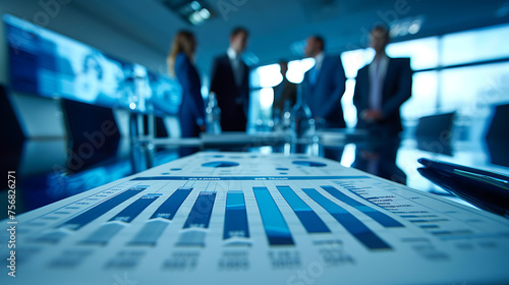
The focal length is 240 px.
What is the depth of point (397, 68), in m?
2.046
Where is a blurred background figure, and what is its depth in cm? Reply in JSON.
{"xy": [382, 88], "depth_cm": 211.8}
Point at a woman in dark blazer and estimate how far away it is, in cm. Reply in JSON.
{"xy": [187, 83], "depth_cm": 204.9}
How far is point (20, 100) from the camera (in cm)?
251.5
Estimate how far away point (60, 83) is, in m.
2.699
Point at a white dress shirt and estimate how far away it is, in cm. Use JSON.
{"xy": [377, 80], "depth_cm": 215.0}
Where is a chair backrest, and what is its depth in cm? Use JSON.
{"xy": [90, 132], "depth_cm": 166.7}
